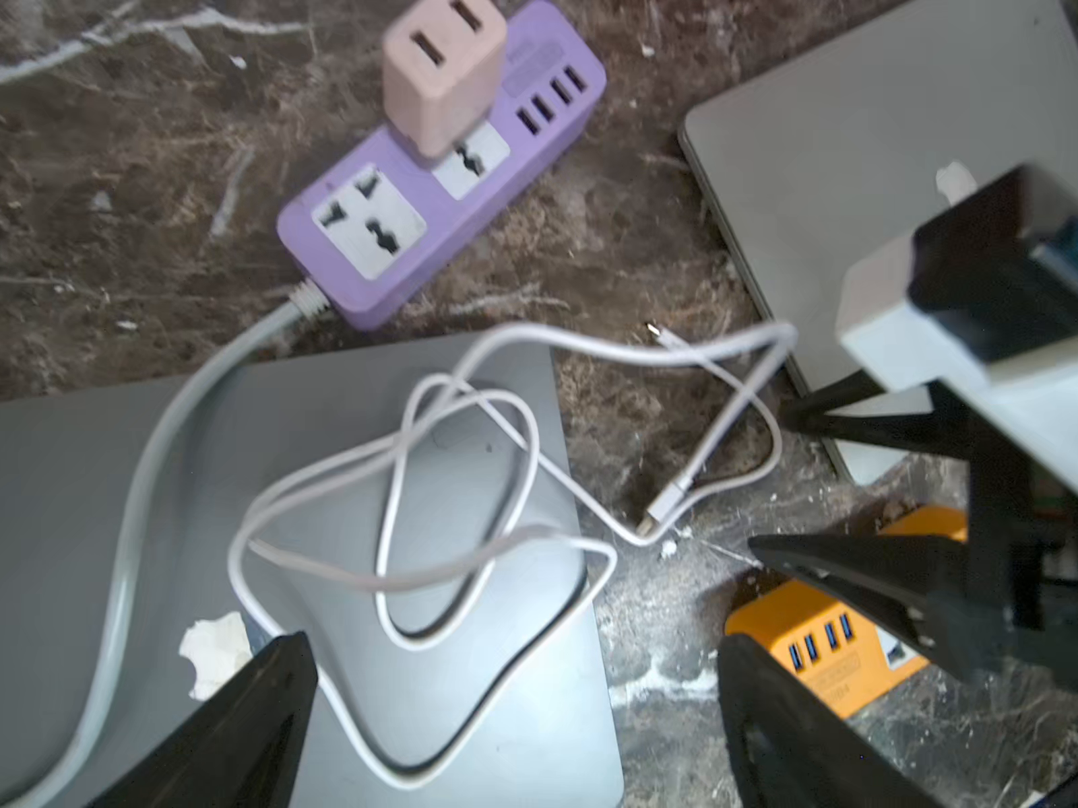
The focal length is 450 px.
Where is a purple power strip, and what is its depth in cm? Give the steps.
Pixel: (379, 214)
Edge pixels: (315, 280), (589, 50)
Apparent size = sqrt((589 - 315)**2 + (280 - 50)**2) = 358 px
Actual size ~ 15.8 cm
Distance from the camera = focal length * actual size / apparent size = 450 * 15.8 / 358 = 19.9 cm
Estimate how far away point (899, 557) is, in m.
0.15
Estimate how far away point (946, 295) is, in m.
0.11
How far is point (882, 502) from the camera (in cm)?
26.3
